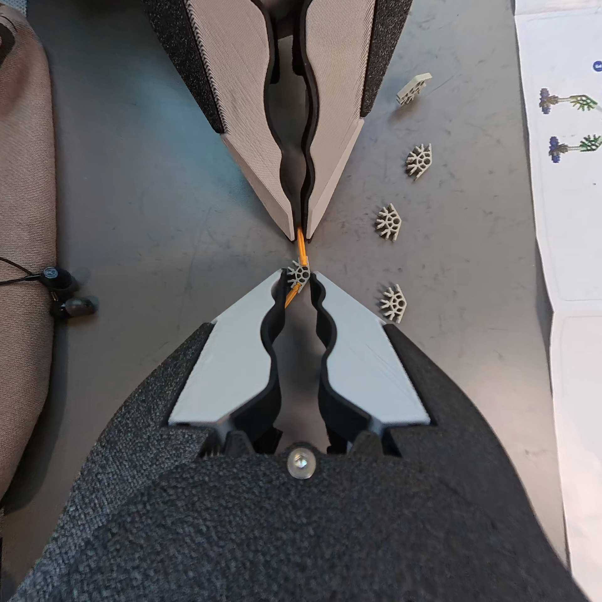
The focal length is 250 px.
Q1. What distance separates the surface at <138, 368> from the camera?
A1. about 15.7 centimetres

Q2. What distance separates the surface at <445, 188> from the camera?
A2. about 15.5 centimetres

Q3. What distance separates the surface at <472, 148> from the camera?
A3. about 15.6 centimetres

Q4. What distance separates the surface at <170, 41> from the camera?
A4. about 8.6 centimetres

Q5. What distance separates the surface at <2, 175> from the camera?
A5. about 14.5 centimetres

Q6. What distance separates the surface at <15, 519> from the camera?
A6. about 15.3 centimetres

